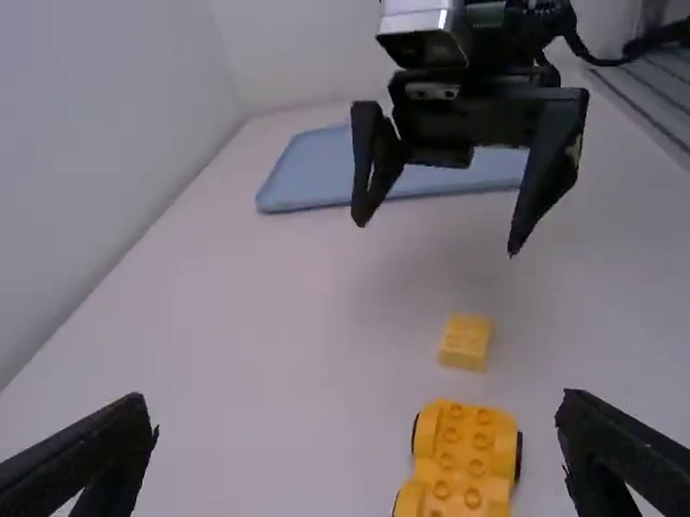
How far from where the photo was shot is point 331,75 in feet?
2.888

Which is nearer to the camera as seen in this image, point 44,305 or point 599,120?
point 44,305

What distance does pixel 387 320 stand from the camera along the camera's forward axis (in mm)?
362

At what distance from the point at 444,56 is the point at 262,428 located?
0.881 feet

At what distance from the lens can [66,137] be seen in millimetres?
498

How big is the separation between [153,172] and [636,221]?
0.633 metres

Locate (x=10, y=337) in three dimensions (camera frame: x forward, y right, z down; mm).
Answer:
(417, -344, 75)

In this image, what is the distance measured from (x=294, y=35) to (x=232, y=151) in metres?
0.274

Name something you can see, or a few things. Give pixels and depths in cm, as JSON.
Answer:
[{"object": "loose block", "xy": [466, 340], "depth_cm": 30.9}]

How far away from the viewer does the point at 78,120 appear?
1.695ft

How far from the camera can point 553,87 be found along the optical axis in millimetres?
226

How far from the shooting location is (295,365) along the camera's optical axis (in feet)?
1.120

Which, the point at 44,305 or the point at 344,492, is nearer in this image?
the point at 344,492

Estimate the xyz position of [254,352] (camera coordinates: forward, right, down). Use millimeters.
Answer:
(362, -85, 78)

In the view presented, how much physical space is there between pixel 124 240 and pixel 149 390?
0.972 ft

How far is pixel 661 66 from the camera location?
25.61 inches

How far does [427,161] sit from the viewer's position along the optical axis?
305 millimetres

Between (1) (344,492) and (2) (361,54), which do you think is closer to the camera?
(1) (344,492)
